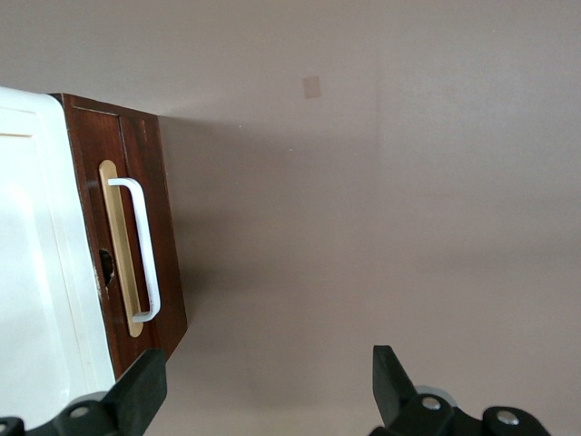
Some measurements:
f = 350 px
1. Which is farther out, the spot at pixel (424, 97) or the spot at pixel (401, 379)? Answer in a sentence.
Measured from the camera, the farther of the spot at pixel (424, 97) and the spot at pixel (401, 379) is the spot at pixel (424, 97).
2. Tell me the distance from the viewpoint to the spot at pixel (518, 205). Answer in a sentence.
From the viewpoint of this photo, the spot at pixel (518, 205) is 0.524 metres away.
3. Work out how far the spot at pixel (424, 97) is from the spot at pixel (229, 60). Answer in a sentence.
The distance of the spot at pixel (424, 97) from the spot at pixel (229, 60) is about 0.281 metres.
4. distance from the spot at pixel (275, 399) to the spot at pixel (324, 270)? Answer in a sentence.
The distance from the spot at pixel (275, 399) to the spot at pixel (324, 270) is 0.253 metres.
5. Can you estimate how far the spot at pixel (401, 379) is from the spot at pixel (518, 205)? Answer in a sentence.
The spot at pixel (518, 205) and the spot at pixel (401, 379) are 0.512 metres apart.
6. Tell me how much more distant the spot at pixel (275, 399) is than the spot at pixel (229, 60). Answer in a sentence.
Subtracting the depth of the spot at pixel (229, 60) from that of the spot at pixel (275, 399) gives 0.117 metres.
